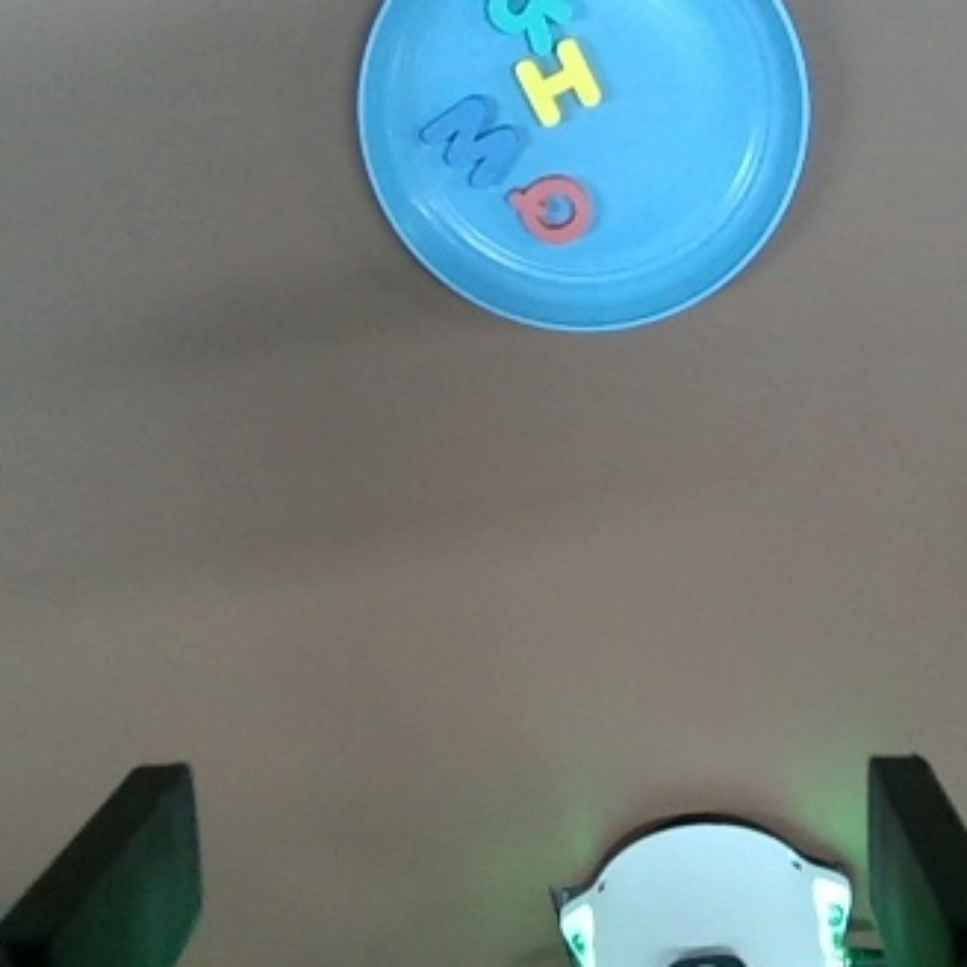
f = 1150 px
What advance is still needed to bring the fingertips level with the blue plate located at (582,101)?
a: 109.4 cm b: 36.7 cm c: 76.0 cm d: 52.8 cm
b
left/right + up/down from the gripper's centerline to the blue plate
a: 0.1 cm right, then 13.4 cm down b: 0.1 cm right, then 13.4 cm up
b
